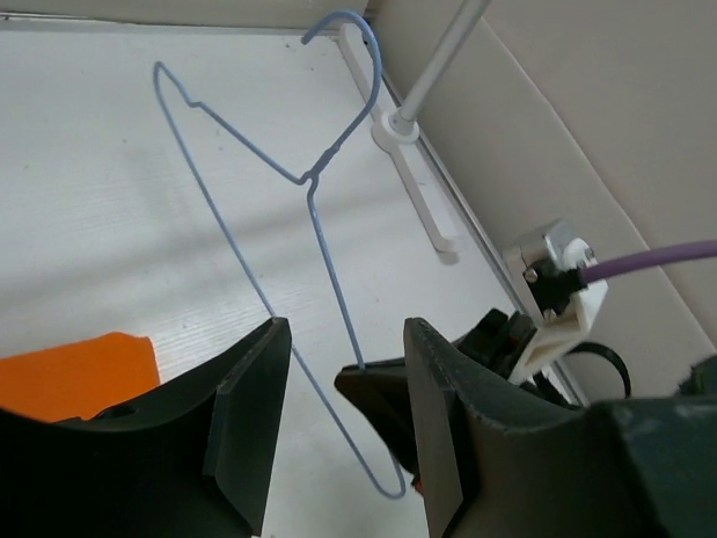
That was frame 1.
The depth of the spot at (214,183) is 465 millimeters.
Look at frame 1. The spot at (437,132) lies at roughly 666 millimeters from the camera.
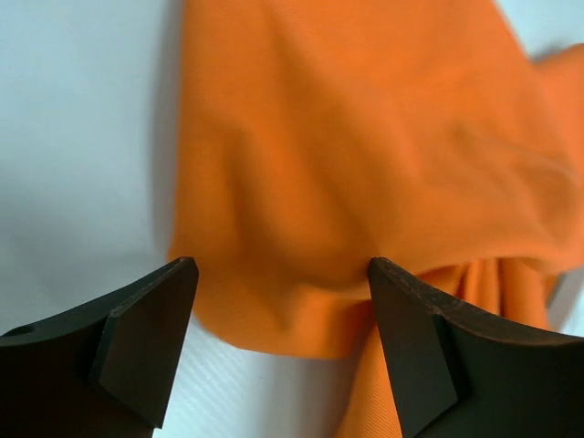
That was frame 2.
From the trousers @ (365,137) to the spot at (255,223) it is 69 millimeters.
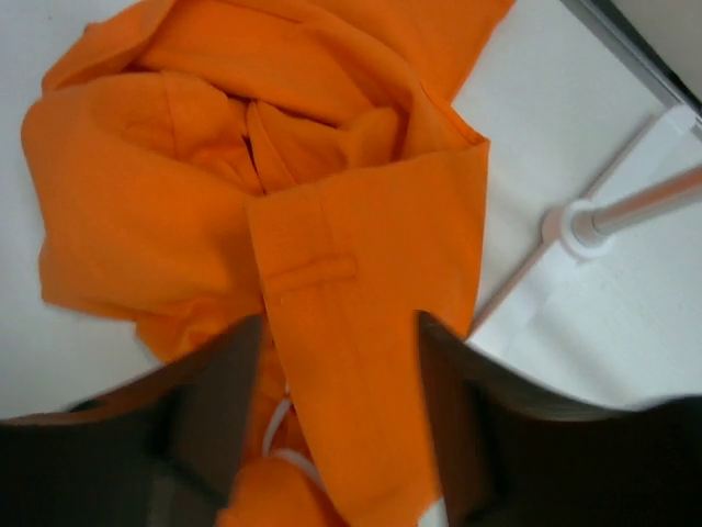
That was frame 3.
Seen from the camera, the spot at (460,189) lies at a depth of 361 millimeters.
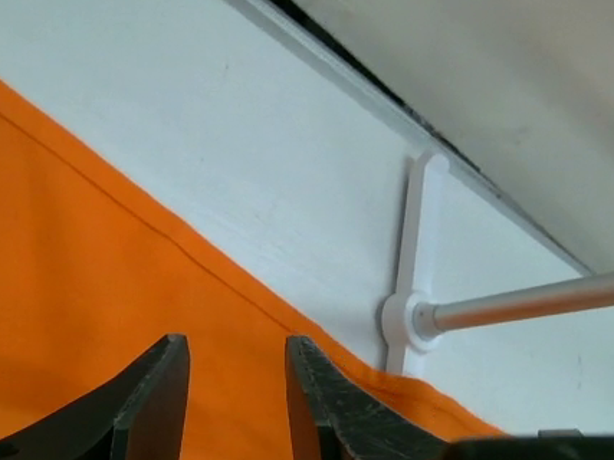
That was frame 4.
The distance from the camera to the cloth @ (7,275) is 334 millimeters.
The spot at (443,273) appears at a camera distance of 592 millimeters.
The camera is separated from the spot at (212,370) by 400 millimeters.
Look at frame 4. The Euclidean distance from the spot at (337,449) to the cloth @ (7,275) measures 323 millimeters.
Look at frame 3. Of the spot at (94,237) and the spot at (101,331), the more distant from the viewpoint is the spot at (101,331).
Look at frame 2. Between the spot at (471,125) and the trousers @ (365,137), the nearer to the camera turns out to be the trousers @ (365,137).
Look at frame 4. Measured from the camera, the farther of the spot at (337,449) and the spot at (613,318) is the spot at (613,318).
